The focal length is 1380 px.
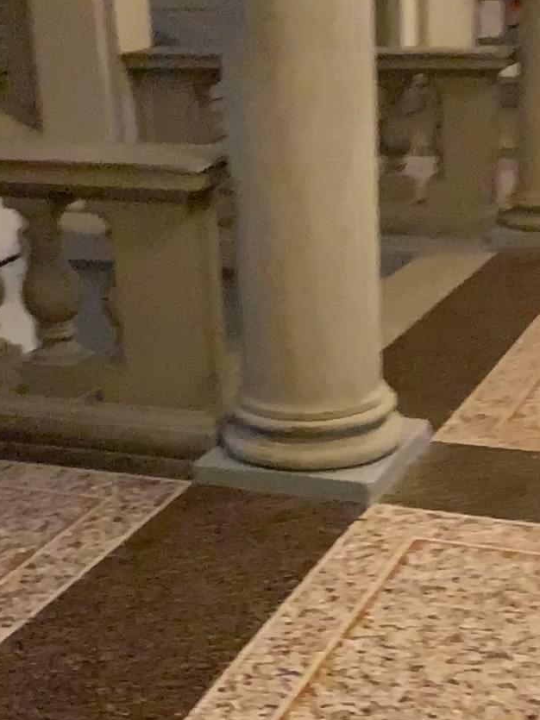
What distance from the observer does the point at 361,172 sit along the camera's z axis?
365 cm

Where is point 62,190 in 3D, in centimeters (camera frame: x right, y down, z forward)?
(-59, -48, 406)

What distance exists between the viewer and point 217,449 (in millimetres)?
3923

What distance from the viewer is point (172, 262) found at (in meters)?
3.94

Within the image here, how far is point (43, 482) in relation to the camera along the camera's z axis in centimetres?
392

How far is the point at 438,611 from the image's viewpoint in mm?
3028

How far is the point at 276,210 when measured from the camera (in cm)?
360

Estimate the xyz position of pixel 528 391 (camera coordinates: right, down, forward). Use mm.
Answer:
(836, 102, 4426)

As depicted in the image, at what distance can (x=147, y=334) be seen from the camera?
4018 mm

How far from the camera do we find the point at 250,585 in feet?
10.5

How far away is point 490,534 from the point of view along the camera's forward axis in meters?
3.41

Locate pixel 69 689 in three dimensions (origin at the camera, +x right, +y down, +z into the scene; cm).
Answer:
(-41, 67, 279)
